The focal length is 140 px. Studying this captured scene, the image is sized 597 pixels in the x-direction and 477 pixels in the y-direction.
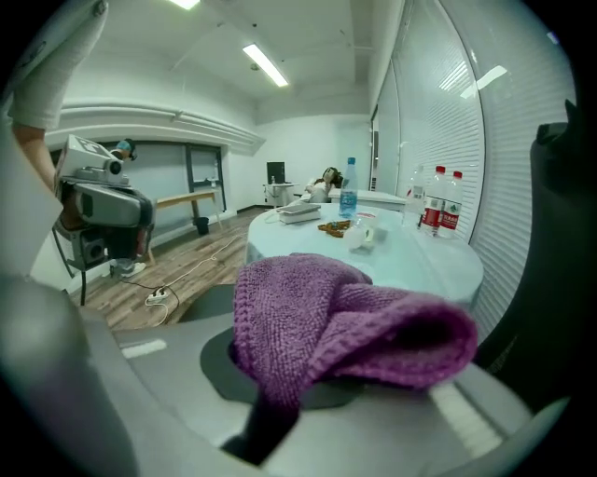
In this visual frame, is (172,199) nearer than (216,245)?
Yes

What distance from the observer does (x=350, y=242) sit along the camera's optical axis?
10.85 inches

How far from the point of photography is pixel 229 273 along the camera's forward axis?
53.96 inches

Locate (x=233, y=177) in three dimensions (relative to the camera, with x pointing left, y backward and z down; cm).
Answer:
(168.0, -348.3, -151.9)

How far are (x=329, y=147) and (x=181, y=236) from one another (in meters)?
3.852

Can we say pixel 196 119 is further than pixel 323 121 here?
No

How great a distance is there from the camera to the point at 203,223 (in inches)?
92.91

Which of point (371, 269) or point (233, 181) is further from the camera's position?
point (233, 181)

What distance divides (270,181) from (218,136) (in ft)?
5.543

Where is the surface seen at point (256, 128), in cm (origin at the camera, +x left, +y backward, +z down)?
(117.9, -352.1, -313.0)

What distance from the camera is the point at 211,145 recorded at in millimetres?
2894

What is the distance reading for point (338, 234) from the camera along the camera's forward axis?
1.194 feet

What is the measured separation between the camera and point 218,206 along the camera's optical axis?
3.514 metres

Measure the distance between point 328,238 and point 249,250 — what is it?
20.4cm

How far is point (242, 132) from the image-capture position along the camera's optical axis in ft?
9.290

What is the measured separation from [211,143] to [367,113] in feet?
12.536

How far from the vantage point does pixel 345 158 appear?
3088mm

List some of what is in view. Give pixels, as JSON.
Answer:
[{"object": "purple knitted cloth", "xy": [326, 326]}]
